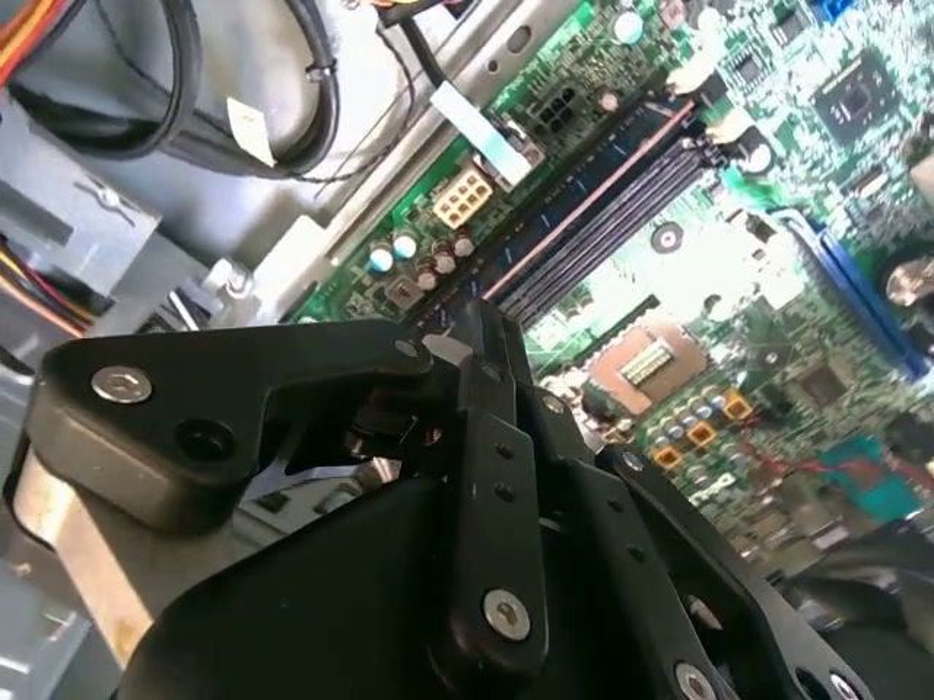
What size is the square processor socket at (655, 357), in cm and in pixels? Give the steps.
True size ~ 3.9 cm
Opposite edges: (612, 394), (685, 333)
Size in the image = sqrt((685 - 612)**2 + (394 - 333)**2) = 95 px
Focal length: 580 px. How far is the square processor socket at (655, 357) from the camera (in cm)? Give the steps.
Depth = focal length * true size / size in the image = 580 * 3.9 / 95 = 23.8 cm
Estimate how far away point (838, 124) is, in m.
0.193
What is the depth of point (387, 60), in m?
0.191
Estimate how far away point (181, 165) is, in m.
0.204
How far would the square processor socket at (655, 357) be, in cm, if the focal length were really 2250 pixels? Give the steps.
Depth = focal length * true size / size in the image = 2250 * 3.9 / 95 = 92.4 cm
